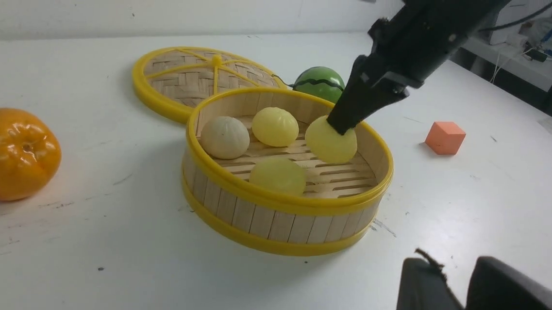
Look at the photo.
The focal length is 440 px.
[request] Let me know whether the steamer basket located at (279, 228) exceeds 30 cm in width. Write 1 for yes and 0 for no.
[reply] 0
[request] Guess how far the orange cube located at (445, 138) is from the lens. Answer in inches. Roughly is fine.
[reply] The depth is 24 in.
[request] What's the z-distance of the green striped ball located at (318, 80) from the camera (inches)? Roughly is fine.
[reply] Close to 23 in.
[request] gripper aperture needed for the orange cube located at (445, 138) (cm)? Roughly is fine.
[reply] Just about 5 cm.
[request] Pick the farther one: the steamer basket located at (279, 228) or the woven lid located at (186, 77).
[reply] My answer is the woven lid.
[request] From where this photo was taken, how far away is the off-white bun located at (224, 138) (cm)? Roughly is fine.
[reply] 44 cm from the camera.
